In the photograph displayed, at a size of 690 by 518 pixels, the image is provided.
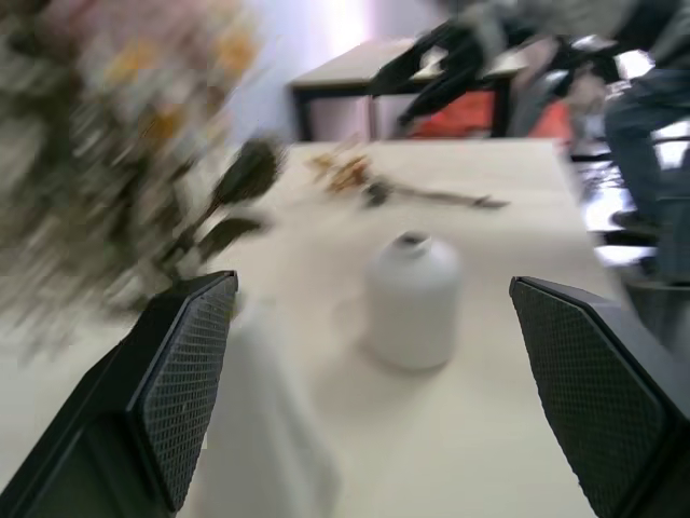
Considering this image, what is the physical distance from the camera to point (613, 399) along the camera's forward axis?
65mm

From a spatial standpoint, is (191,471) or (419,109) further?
(419,109)

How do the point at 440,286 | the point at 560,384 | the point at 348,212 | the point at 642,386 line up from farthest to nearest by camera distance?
the point at 348,212, the point at 440,286, the point at 560,384, the point at 642,386

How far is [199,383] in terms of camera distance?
7.8 centimetres

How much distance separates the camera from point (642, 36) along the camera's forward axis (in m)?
0.385

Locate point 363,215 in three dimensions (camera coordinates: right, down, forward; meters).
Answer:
(0.025, -0.059, 0.559)

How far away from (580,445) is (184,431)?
6.8 cm

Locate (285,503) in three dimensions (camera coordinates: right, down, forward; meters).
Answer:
(-0.028, 0.114, 0.199)

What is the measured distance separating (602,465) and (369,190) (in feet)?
1.782

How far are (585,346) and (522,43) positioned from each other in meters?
0.405

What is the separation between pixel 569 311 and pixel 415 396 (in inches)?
9.50

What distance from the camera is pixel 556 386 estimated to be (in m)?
0.082

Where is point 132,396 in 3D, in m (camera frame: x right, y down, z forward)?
(-0.029, 0.019, 0.058)

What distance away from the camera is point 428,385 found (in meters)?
0.311

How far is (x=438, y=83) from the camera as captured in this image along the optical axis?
0.395 meters

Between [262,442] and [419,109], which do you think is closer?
[262,442]

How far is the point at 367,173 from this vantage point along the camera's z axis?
2.182 ft

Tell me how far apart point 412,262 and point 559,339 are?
0.209 m

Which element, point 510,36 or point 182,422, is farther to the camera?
point 510,36

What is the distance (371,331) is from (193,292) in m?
0.253

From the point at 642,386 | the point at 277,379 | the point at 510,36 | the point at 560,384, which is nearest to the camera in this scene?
the point at 642,386

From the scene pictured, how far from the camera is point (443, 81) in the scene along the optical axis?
15.47 inches

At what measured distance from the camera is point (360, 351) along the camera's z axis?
0.349 m
